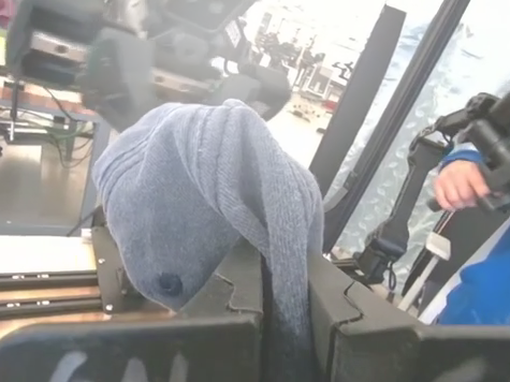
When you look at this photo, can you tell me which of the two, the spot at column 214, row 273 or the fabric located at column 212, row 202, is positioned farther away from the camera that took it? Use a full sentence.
In terms of distance to the camera, between the spot at column 214, row 273 and the fabric located at column 212, row 202 the larger belongs to the fabric located at column 212, row 202.
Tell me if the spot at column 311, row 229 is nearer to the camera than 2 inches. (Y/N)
N
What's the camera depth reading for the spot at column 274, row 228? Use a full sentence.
The spot at column 274, row 228 sits 3.4 inches from the camera.
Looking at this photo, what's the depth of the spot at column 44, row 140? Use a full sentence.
The spot at column 44, row 140 has a depth from the camera of 81.2 inches.
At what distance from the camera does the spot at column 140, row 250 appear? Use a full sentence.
From where the picture was taken, the spot at column 140, row 250 is about 4.5 inches away.
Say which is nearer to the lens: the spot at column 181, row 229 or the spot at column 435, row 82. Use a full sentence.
Of the spot at column 435, row 82 and the spot at column 181, row 229, the one nearer the lens is the spot at column 181, row 229.
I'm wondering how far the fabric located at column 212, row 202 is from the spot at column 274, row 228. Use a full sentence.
Taking depth into account, the spot at column 274, row 228 and the fabric located at column 212, row 202 are 0.9 inches apart.
